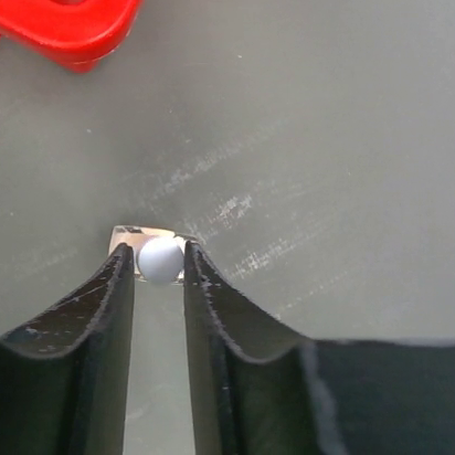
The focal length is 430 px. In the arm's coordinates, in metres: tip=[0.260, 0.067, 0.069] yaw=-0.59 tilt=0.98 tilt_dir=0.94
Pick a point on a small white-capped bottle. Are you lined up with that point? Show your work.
Small white-capped bottle: pixel (160, 261)
Going straight down, the gripper lands at: (160, 252)
Offset right in the image ≈ 0.000 m
Offset up in the image ≈ -0.004 m
Image right, in the arm's axes = (cos(yaw), sin(yaw)) = (cos(-0.59), sin(-0.59)) = (0.831, -0.556)
Image up, in the arm's axes = (-sin(yaw), cos(yaw)) = (0.556, 0.831)
Move = offset right × image right + offset up × image up = 0.000 × (0.831, -0.556) + (-0.004) × (0.556, 0.831) = (-0.002, -0.003) m
Goal = tip + move = (0.260, 0.067) + (-0.002, -0.003) = (0.258, 0.064) m
Distance to move = √((-0.002)² + (-0.003)²) = 0.004 m
Lined up (within 0.02 m)? 0.004 < 0.02, so yes
